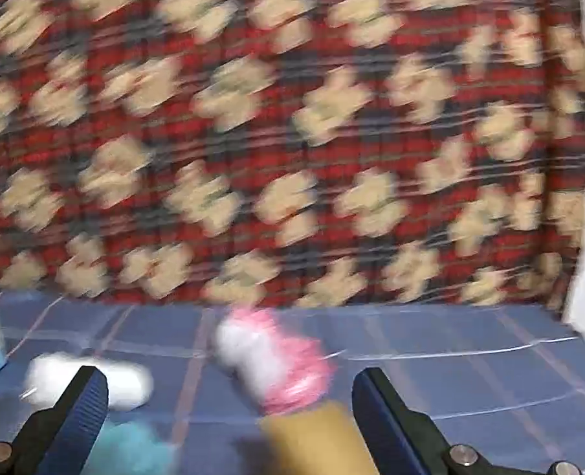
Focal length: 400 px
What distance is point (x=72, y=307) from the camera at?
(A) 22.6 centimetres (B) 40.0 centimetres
(B)
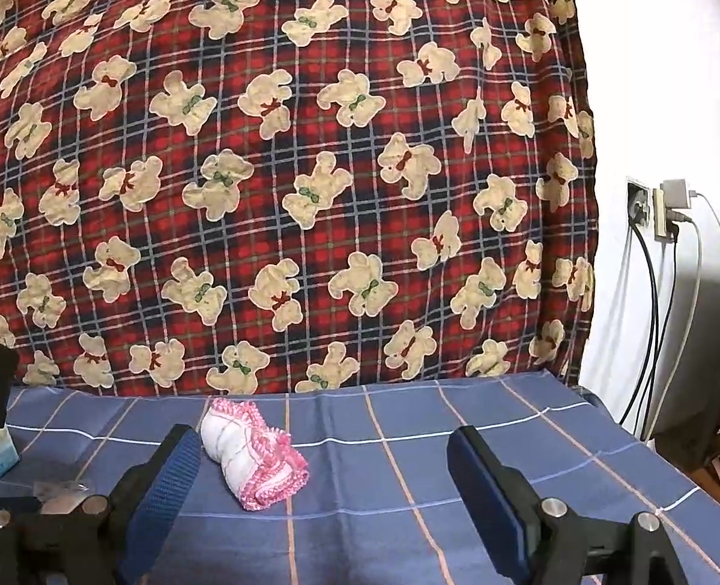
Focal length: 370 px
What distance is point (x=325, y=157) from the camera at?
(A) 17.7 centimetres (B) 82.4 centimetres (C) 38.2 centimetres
(C)
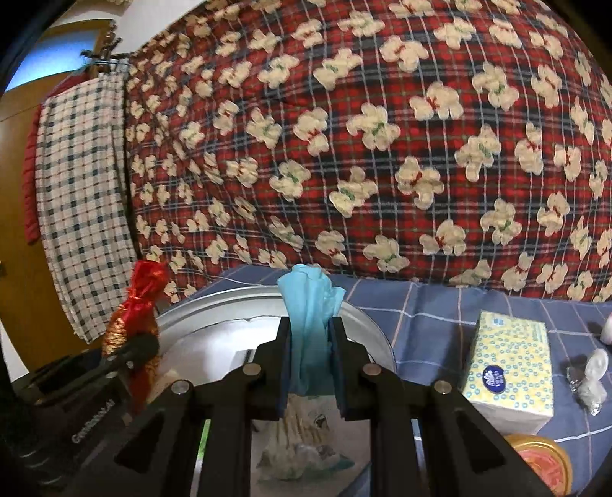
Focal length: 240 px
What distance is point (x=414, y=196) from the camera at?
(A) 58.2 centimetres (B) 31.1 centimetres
(B)
